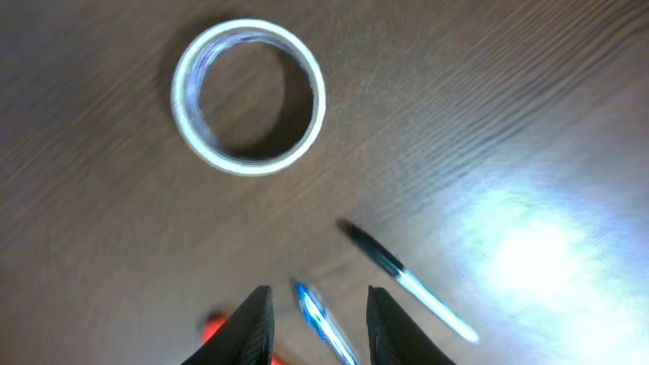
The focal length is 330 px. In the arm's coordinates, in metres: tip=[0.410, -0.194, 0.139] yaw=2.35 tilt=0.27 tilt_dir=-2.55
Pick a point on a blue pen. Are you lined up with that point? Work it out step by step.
Blue pen: pixel (318, 318)
Going straight down, the gripper lands at: (312, 199)
Offset right in the image ≈ 0.004 m
Offset up in the image ≈ -0.093 m
Image right, in the arm's axes = (cos(yaw), sin(yaw)) = (cos(2.35), sin(2.35)) = (-0.703, 0.711)
Image up, in the arm's axes = (-sin(yaw), cos(yaw)) = (-0.711, -0.703)
Move = offset right · image right + offset up · image up = 0.004 · (-0.703, 0.711) + (-0.093) · (-0.711, -0.703) = (0.063, 0.068) m
Goal = tip + move = (0.410, -0.194) + (0.063, 0.068) = (0.473, -0.126) m
Length of the move = √(0.063² + 0.068²) = 0.093 m
Lined up (within 0.02 m)? 0.093 ≥ 0.02, so no
